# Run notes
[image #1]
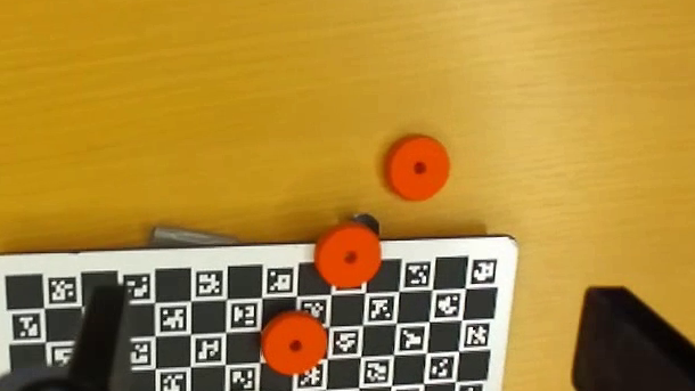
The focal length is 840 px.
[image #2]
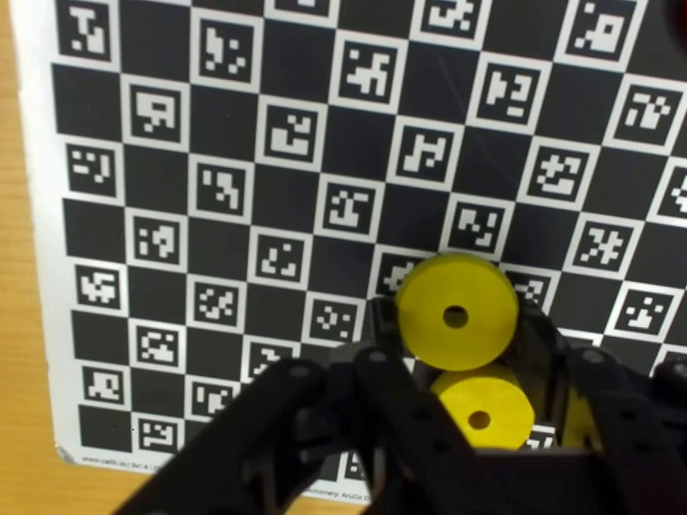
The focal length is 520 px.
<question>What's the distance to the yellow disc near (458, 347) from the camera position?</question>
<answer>about 15.8 cm</answer>
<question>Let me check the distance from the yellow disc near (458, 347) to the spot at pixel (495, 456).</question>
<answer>about 6.4 cm</answer>
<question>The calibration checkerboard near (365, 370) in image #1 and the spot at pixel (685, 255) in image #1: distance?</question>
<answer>about 21.5 cm</answer>
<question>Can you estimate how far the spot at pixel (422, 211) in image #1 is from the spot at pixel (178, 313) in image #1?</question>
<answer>about 15.5 cm</answer>
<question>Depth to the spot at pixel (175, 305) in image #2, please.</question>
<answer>about 18.0 cm</answer>
